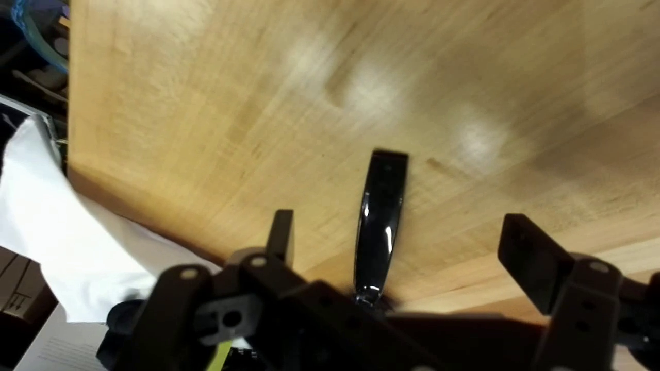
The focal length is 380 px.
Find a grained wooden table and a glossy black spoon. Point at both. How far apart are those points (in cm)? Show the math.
Grained wooden table: pixel (232, 87), depth ≈ 16.3 cm
Glossy black spoon: pixel (381, 222), depth ≈ 19.5 cm
Difference across the image ≈ 9.2 cm
Depth difference = 19.5 - 16.3 = 3.2 cm
Straight-line distance = √(difference across the image² + depth difference²) = √(9.2² + 3.2²) = 9.7 cm
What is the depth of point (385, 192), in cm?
18.3
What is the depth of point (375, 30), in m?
0.127
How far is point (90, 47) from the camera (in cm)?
16.3
